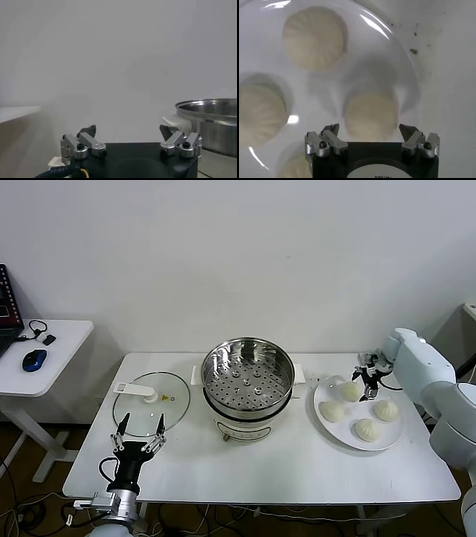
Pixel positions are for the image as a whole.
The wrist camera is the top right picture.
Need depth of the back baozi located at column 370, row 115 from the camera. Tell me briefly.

24.9cm, roughly.

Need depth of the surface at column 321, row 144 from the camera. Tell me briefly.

15.1cm, roughly.

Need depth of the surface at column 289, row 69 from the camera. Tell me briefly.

23.1cm, roughly.

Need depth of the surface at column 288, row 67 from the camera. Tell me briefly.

23.0cm, roughly.

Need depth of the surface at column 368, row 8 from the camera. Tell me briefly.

25.3cm, roughly.

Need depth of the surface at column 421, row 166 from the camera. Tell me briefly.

13.5cm, roughly.

